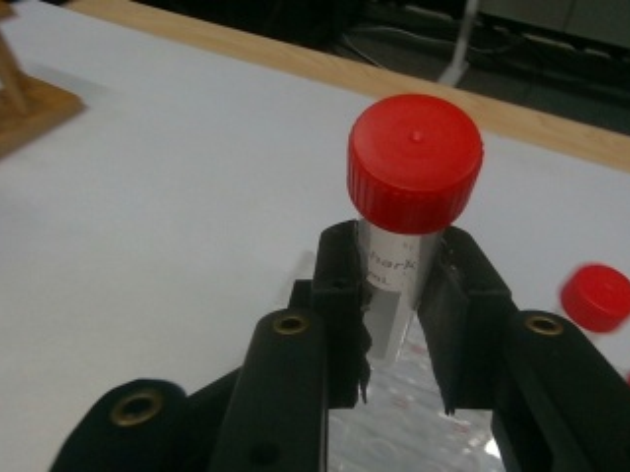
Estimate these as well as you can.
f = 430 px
Looking at this photo, what's the depth of the spot at (314, 295)? A rough figure will do. Answer: 76 mm
Find the distance between the spot at (71, 197) and the spot at (314, 295). A rough figure will do. Answer: 318 mm
What distance is the spot at (71, 197) from the camera at? A rough figure will do. Answer: 335 mm
Please report the distance between the lens and the spot at (48, 429). A rough figure will do. Answer: 225 mm
